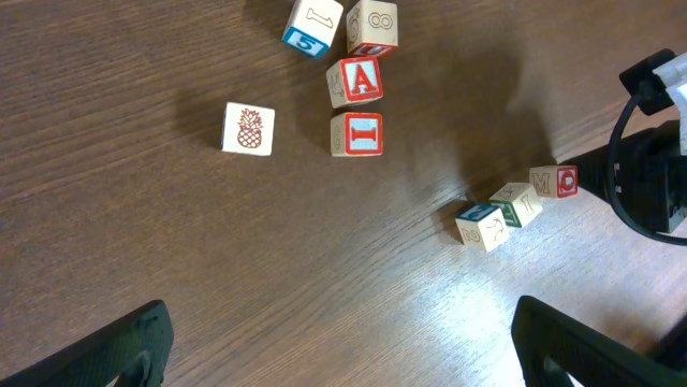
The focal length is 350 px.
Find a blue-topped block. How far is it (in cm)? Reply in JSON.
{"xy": [296, 38], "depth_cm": 24.7}
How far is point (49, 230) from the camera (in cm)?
21.3
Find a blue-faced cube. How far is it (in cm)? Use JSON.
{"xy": [480, 221], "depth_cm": 29.8}
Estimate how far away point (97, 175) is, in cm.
22.1
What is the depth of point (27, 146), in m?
0.207
